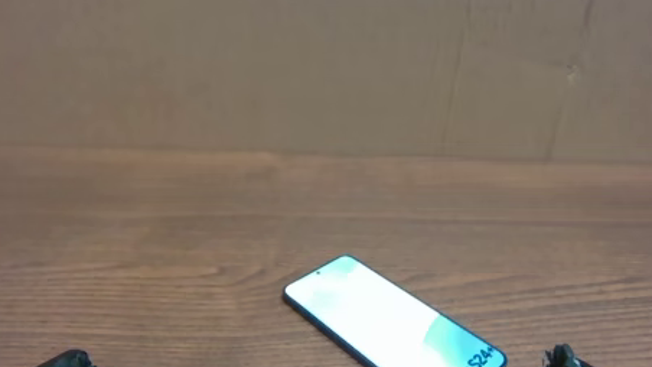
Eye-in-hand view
(1) What's the depth to the spot at pixel (498, 165)?
Solution: 24.2 in
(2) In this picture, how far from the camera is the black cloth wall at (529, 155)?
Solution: No black cloth wall in view, so I can't say.
